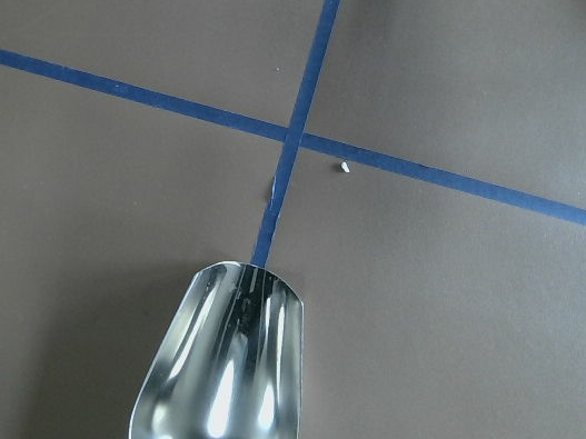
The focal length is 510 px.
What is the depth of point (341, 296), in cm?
33.7
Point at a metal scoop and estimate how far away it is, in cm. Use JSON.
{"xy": [217, 407], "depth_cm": 30.8}
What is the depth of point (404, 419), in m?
0.333
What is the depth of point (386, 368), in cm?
33.5
